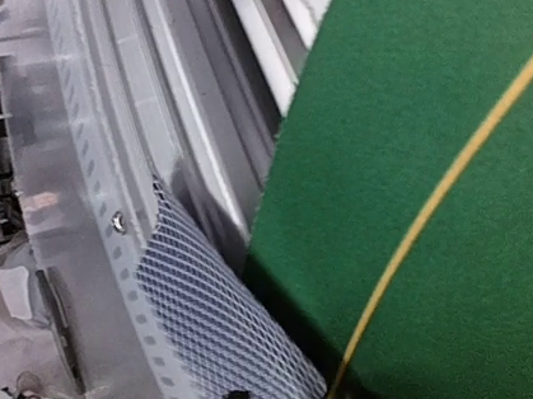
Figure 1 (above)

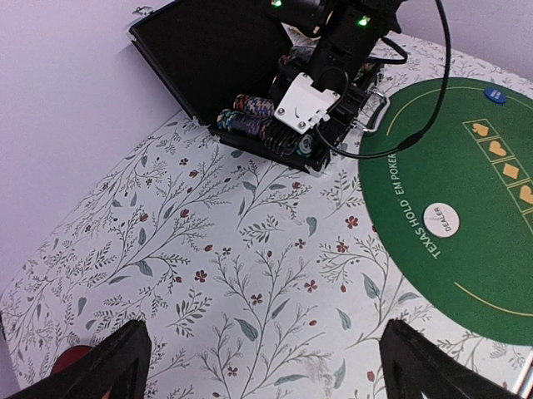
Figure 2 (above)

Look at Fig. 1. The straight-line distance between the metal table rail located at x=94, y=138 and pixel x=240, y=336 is 13 cm.
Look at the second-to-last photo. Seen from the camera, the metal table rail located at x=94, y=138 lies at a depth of 19 cm.
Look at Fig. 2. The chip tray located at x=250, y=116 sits 43 cm from the camera.
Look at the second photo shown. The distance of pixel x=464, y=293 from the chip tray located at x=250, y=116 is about 38 cm.
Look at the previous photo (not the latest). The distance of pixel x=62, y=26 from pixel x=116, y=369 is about 23 cm.
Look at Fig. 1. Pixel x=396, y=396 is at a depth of 8 cm.
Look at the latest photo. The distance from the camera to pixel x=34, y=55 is 30 cm.
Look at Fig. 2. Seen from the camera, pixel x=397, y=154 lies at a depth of 37 cm.
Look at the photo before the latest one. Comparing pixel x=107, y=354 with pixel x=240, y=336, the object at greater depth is pixel x=107, y=354.
